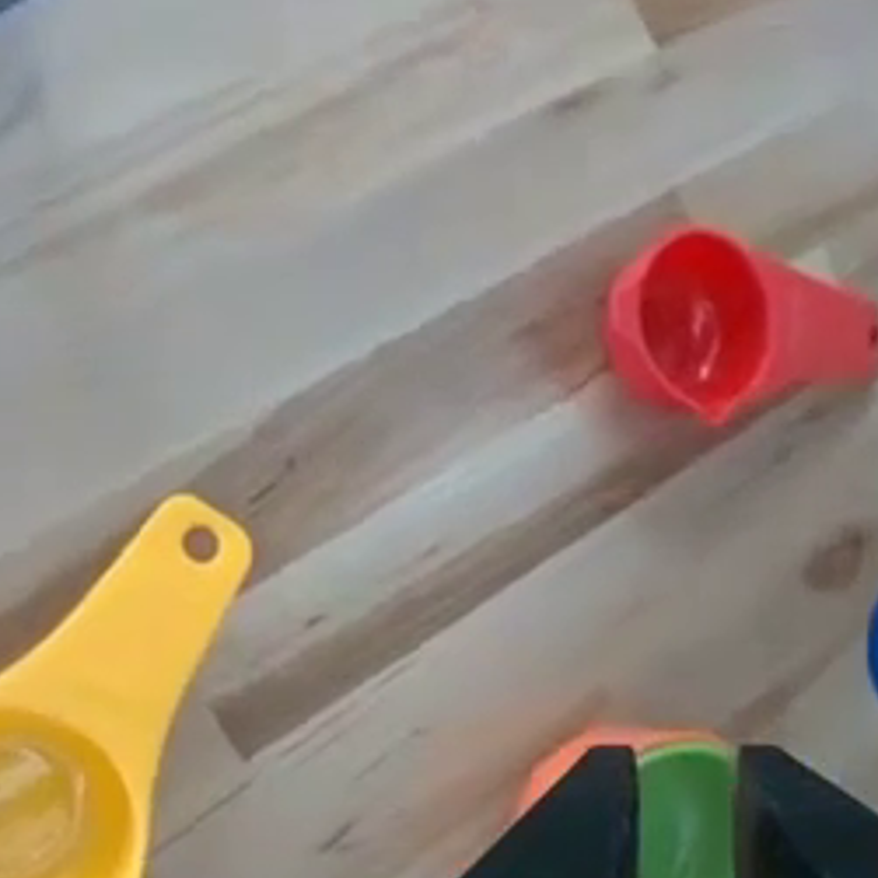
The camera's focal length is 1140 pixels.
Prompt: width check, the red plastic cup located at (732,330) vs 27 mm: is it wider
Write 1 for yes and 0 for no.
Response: 1

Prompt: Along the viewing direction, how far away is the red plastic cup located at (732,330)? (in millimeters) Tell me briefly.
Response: Looks like 401 mm.

